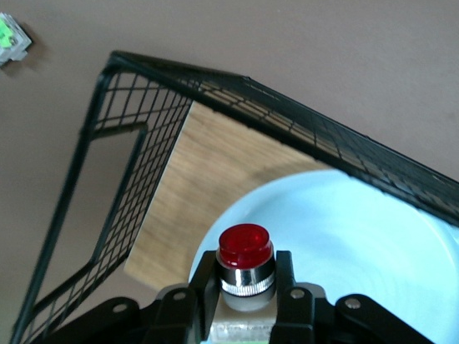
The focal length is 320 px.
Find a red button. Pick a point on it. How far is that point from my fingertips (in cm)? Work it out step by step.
Where the fingertips would meet: pixel (247, 269), depth: about 16.4 cm
Red button: pixel (245, 246), depth: about 13.9 cm
Ahead = object depth - fingertip depth = 13.9 - 16.4 = -2.5 cm
Right of the fingertips: about 0.1 cm
Down from the fingertips: about -2.0 cm
Total distance = sqrt(ahead^2 + right^2 + down^2) = sqrt((-2.5)^2 + 0.1^2 + (-2.0)^2) = 3.2 cm
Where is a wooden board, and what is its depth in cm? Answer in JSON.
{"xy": [221, 160], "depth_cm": 21.0}
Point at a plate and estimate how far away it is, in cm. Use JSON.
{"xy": [357, 240], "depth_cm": 21.0}
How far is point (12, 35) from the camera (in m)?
0.349
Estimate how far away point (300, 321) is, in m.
0.095
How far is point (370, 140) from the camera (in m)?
0.350
